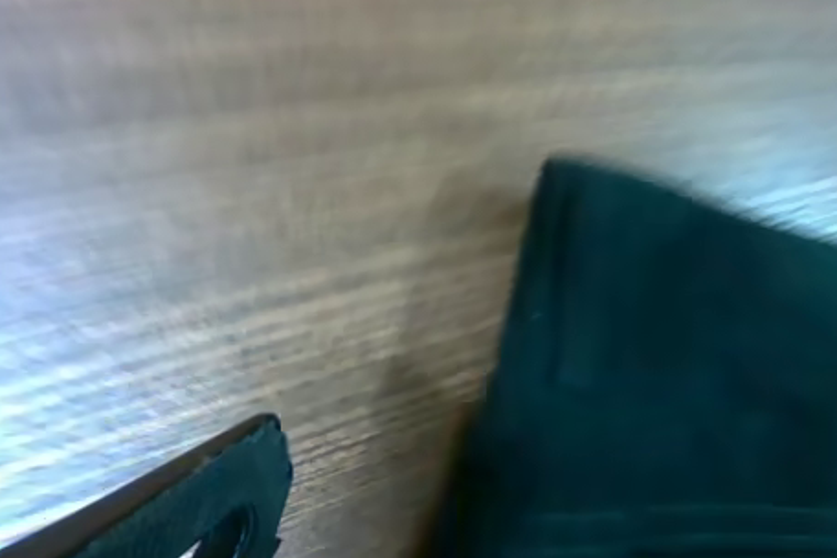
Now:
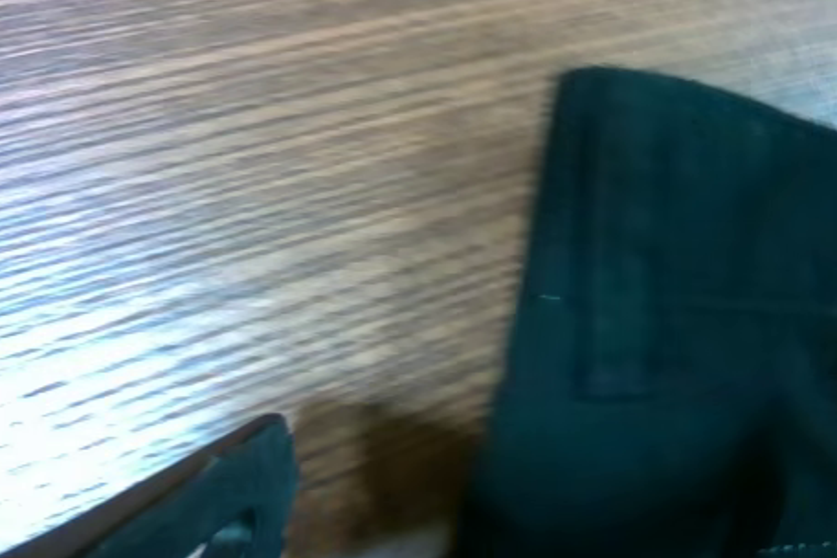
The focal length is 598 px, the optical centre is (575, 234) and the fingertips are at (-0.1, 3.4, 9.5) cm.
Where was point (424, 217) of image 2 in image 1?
[436, 249]
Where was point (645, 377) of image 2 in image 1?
[599, 380]
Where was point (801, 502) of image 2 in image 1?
[707, 471]
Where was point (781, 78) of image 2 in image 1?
[699, 164]
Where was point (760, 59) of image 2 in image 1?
[686, 149]
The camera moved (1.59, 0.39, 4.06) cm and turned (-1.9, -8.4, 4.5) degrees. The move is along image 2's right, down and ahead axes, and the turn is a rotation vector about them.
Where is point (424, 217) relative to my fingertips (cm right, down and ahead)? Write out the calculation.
Match in image 1: (436, 249)
Lens distortion: small
Without the rotation = (436, 249) rotated by (1.9, 8.4, -4.5) degrees = (527, 236)
Parallax in x = 527 - 424 = 103 px
Pixels from centre = 527 - 575 = -48 px
Depth = (focal length * move right - pixels from centre * move ahead) / parallax = (598 * 1.59 - (-48) * 4.06) / 103 = (950.82 - (-194.88)) / 103 = 1145.7 / 103 = 11.1 cm
Right of the camera = (x - centre x) * depth / focal length = (424 - 575) * 11.1 / 598 = -2.8 cm
Down from the camera = (y - centre y) * depth / focal length = (217 - 234) * 11.1 / 598 = -0.3 cm
From the fingertips = (right, down, depth) - fingertips = (-2.8, -0.3, 11.1) - (-0.1, 3.4, 9.5) = (-2.7, -3.7, 1.6) cm
Is that point where the fingertips would close? no
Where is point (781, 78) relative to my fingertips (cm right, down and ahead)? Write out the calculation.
Match in image 1: (699, 164)
Lens distortion: small
Without the rotation = (699, 164) rotated by (1.9, 8.4, -4.5) degrees = (788, 127)
Parallax in y = 127 - 78 = 49 px
Pixels from centre = 127 - 234 = -107 px
Depth = (focal length * move down - pixels from centre * move ahead) / parallax = (598 * 0.39 - (-107) * 4.06) / 49 = (233.22 - (-434.42)) / 49 = 667.64 / 49 = 13.6 cm
Right of the camera = (x - centre x) * depth / focal length = (781 - 575) * 13.6 / 598 = 4.7 cm
Down from the camera = (y - centre y) * depth / focal length = (78 - 234) * 13.6 / 598 = -3.5 cm
From the fingertips = (right, down, depth) - fingertips = (4.7, -3.5, 13.6) - (-0.1, 3.4, 9.5) = (4.8, -6.9, 4.1) cm
Is that point where the fingertips would close? no
